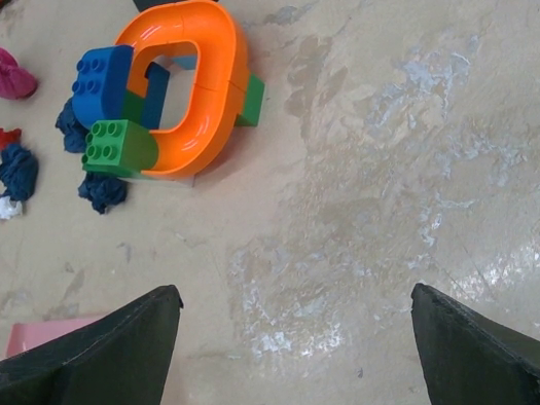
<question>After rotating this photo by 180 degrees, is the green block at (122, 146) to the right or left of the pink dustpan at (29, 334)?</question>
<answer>Left</answer>
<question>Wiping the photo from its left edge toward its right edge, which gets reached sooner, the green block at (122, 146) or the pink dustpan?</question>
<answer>The pink dustpan</answer>
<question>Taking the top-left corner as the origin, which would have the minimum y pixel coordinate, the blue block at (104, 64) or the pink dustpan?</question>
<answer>The blue block</answer>
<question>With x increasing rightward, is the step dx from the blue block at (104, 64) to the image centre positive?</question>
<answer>Yes</answer>
